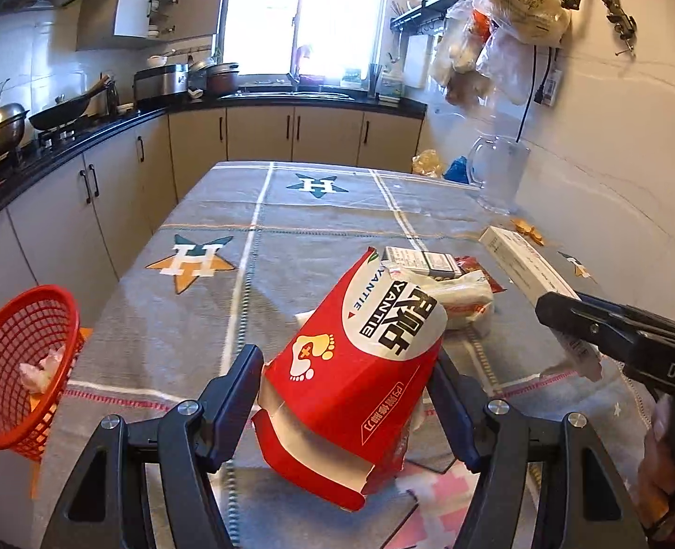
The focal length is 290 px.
pixel of the torn red-and-white carton:
[360, 351]
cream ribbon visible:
NO
the grey tablecloth at pixel [214, 224] depth value:
0.350m
small grey box visible:
YES
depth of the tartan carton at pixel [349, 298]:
no tartan carton in this image
